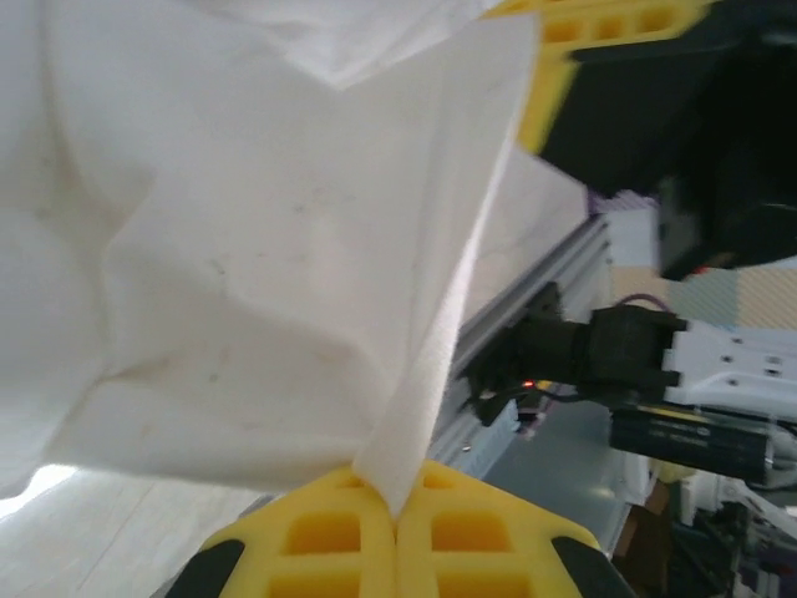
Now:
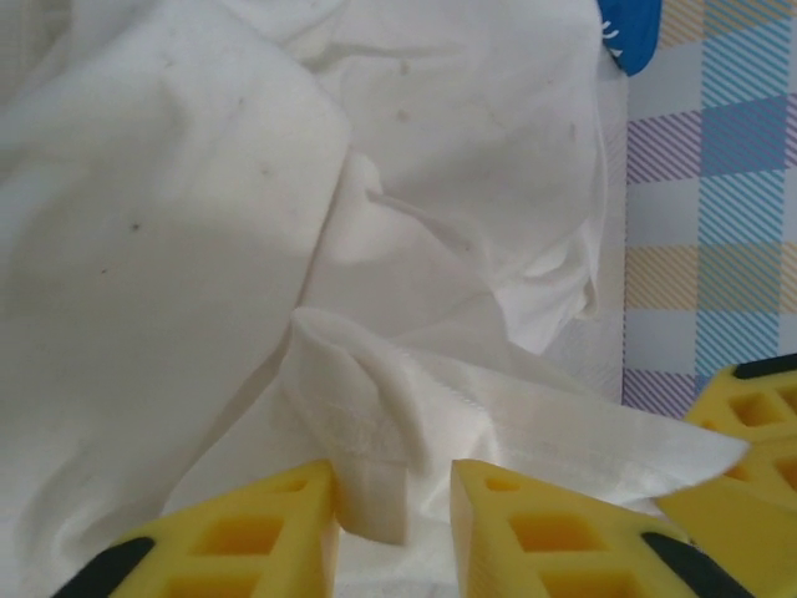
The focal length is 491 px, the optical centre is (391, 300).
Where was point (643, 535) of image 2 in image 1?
on the gripper
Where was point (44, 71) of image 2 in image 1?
out of view
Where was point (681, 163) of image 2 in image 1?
out of view
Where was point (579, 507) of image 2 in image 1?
on the gripper
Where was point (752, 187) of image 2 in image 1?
out of view
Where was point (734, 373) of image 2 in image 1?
moved
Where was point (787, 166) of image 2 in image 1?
out of view
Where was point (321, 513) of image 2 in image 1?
on the gripper
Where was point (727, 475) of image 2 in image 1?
moved
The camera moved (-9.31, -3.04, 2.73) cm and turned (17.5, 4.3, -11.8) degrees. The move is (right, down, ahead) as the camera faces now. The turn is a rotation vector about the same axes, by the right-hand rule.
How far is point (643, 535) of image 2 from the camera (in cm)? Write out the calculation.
In image 1: it moves with the camera, so can't triangulate
Depth ≈ 6.3 cm
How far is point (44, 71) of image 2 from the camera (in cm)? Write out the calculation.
In image 1: out of view, so can't triangulate
Depth ≈ 11.5 cm
